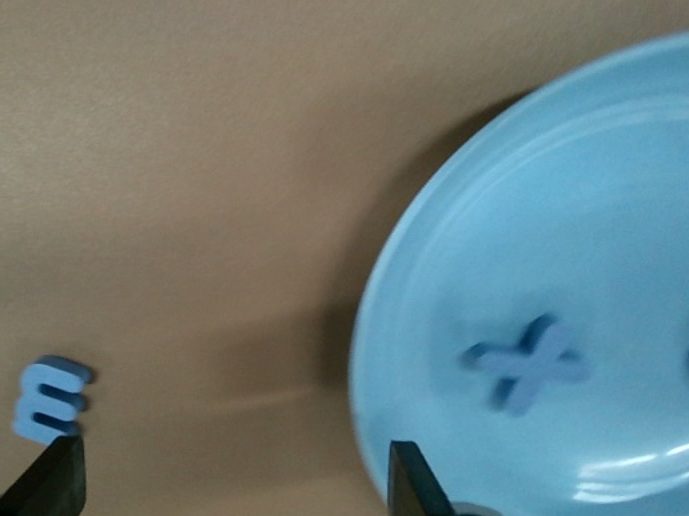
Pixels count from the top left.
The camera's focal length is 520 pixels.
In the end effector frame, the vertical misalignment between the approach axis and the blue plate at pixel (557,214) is 8.0 centimeters up.
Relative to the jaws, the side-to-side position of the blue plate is 10.4 centimeters right.
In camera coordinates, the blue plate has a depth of 16.8 centimeters.
